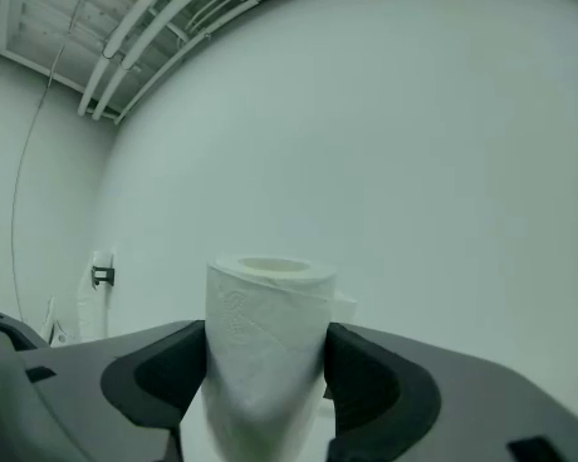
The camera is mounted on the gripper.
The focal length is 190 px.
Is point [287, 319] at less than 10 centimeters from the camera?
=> Yep
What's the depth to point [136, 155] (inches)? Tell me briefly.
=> Point [136, 155] lies at roughly 36.4 inches from the camera.
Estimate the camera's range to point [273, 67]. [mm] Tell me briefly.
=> In this image, the depth of point [273, 67] is roughly 519 millimeters.
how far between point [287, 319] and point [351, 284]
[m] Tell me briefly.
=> From point [287, 319] to point [351, 284] it is 0.271 meters.
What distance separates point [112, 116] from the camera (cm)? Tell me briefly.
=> From where the picture was taken, point [112, 116] is about 136.0 centimeters away.
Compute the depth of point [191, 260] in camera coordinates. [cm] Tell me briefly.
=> From where the picture was taken, point [191, 260] is about 48.4 centimeters away.
